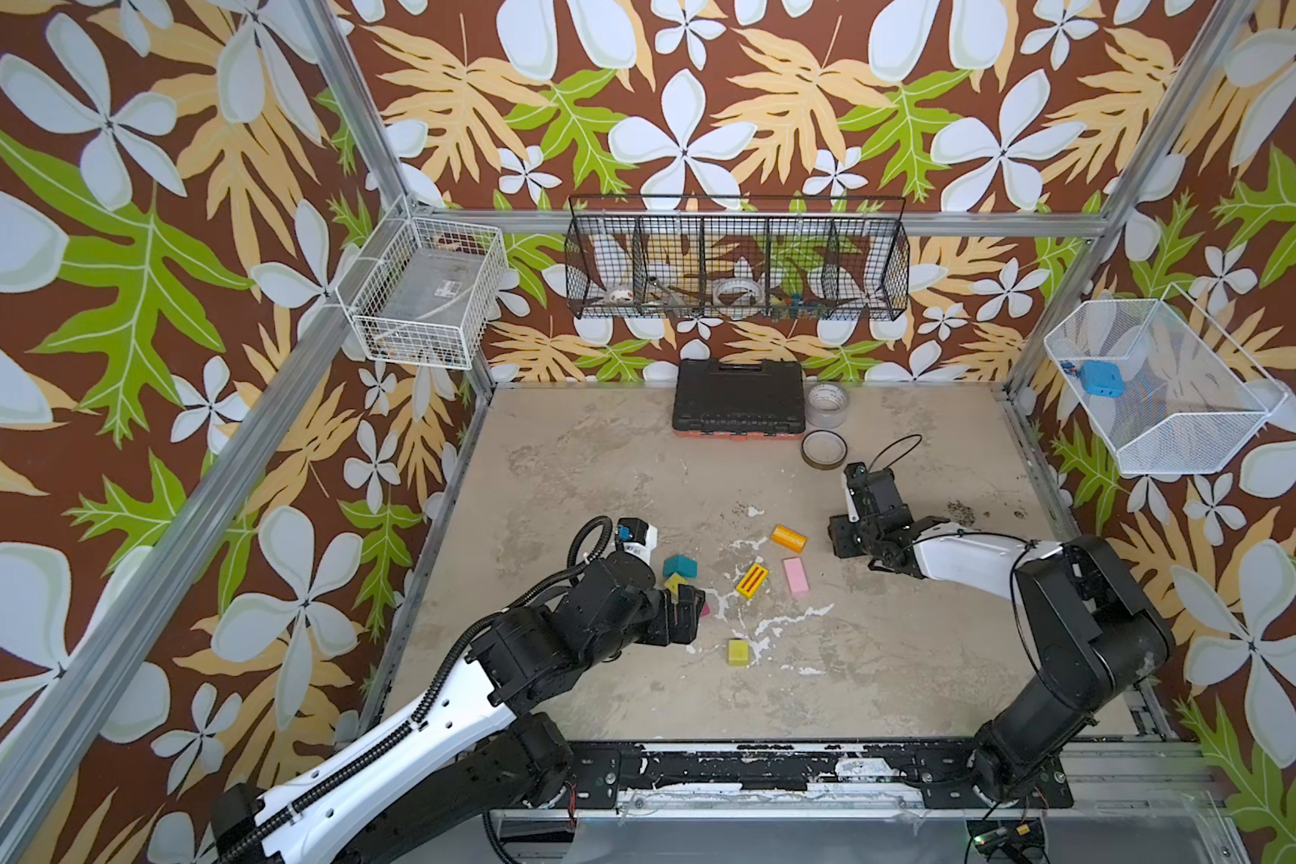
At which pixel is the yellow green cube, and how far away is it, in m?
(739, 654), 0.835 m
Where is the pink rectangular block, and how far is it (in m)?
(798, 582), 0.935 m
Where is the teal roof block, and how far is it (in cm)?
(688, 567), 95.4 cm
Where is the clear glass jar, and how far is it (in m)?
(827, 404), 1.183 m
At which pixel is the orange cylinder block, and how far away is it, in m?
(789, 539), 0.980 m
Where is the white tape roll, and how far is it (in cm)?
(737, 293), 100.8 cm
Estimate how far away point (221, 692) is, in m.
0.597
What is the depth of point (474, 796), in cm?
57.8
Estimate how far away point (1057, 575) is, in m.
0.494
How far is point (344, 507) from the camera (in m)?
0.801
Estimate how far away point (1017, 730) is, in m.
0.617
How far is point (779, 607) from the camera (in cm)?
91.1
